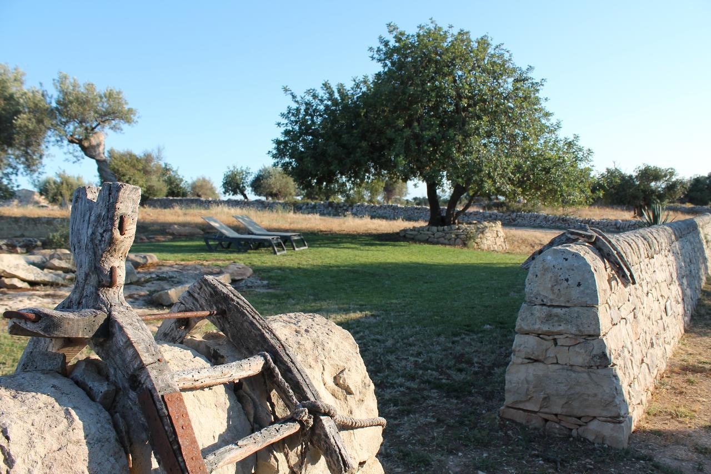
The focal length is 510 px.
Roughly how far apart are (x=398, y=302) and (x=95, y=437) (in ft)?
23.1

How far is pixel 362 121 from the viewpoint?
18109 millimetres

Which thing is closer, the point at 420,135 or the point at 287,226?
the point at 420,135

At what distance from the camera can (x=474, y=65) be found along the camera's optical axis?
1714 centimetres

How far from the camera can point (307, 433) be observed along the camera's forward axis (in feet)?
7.09

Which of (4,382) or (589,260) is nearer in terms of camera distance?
(4,382)

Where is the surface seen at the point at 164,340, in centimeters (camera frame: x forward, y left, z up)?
(262, 99, -53)

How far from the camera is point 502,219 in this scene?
94.1 feet

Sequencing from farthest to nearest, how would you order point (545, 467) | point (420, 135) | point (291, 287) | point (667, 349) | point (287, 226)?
point (287, 226), point (420, 135), point (291, 287), point (667, 349), point (545, 467)

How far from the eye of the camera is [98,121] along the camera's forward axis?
2262 cm

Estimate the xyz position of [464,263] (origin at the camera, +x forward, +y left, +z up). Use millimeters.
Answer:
(13633, -2915, -716)

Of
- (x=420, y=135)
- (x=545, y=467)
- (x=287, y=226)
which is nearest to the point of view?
(x=545, y=467)

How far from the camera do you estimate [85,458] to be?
5.42 feet

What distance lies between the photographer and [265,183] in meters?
42.7

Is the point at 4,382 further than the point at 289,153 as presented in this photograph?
No

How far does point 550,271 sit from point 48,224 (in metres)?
18.8

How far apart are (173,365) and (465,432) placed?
293cm

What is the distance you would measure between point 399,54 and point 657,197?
25.1 metres

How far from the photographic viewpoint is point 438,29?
1764cm

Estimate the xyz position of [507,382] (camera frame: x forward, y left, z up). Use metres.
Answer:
(4.48, -1.34, -1.28)

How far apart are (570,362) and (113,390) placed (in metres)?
3.59

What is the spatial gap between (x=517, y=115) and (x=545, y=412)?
1444 centimetres

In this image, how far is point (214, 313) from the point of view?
243cm
